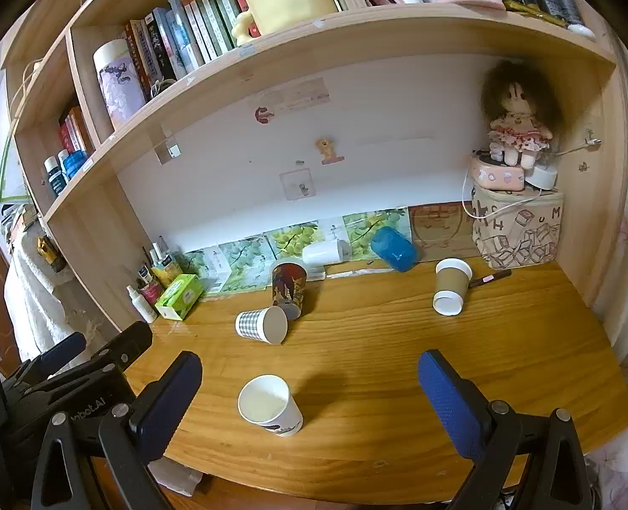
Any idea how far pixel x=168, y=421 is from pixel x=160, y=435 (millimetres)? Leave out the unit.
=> 8
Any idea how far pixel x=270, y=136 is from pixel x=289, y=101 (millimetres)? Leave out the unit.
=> 93
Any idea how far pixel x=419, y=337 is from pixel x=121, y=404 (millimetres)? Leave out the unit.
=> 421
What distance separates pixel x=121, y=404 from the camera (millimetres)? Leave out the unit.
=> 60
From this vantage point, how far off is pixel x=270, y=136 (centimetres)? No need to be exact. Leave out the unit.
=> 53
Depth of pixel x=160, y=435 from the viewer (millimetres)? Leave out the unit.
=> 60
